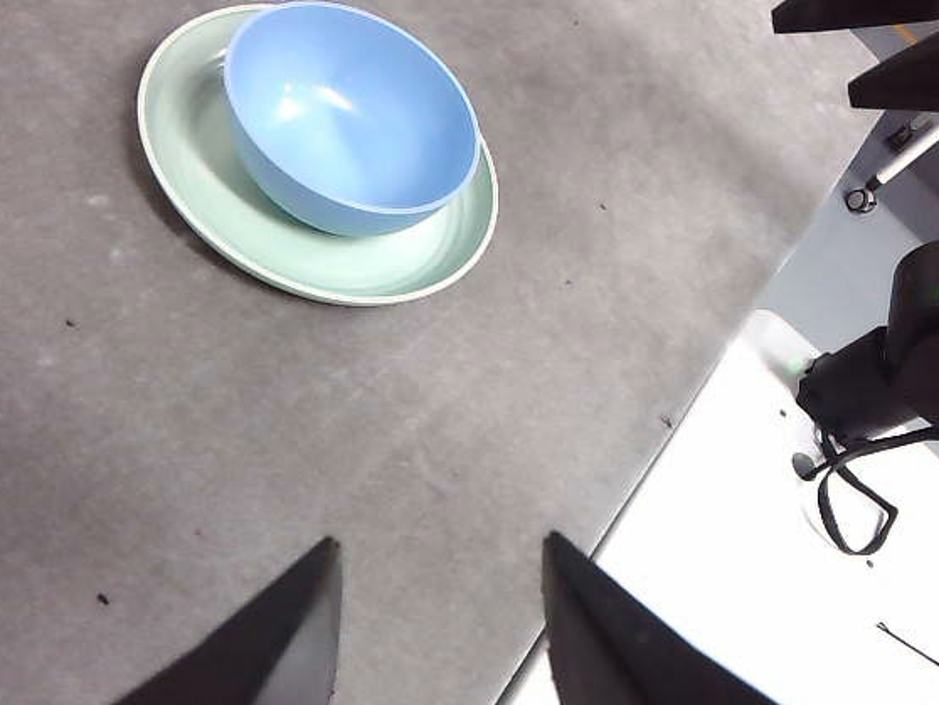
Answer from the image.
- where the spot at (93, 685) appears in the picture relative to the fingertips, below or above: below
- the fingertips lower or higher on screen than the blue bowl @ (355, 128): lower
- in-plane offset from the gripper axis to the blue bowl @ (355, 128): left 5.4 centimeters, up 4.9 centimeters
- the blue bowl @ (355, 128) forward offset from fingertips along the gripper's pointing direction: 36.9 centimeters
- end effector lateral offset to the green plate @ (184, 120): left 13.9 centimeters
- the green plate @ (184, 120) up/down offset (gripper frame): up 5.5 centimeters
